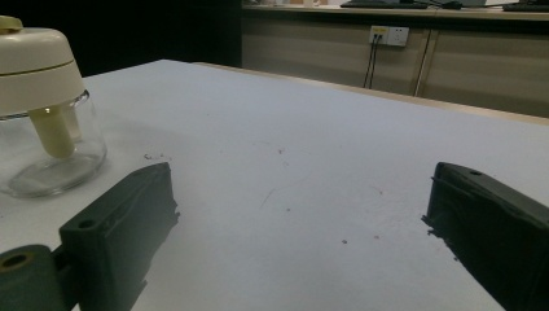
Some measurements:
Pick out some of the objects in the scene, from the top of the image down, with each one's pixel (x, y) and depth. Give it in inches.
white power outlet: [382, 31]; 52.9 in
white power outlet: [398, 36]; 52.0 in

